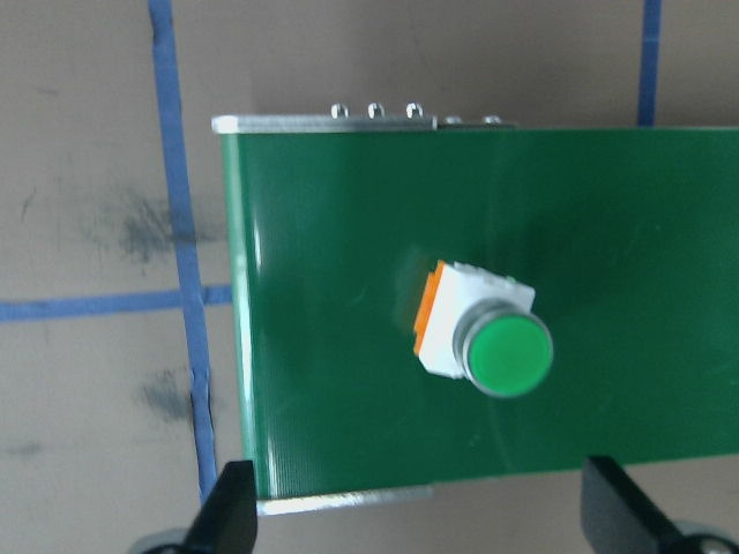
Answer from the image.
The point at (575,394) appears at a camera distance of 22.9 centimeters.
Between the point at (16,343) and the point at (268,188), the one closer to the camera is the point at (268,188).
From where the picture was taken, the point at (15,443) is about 27.3 centimeters away.
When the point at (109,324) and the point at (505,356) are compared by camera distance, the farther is the point at (109,324).
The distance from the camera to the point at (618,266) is 22.1 centimeters.
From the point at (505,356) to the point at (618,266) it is 7.7 centimeters.
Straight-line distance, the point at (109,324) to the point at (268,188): 13.2 centimeters.
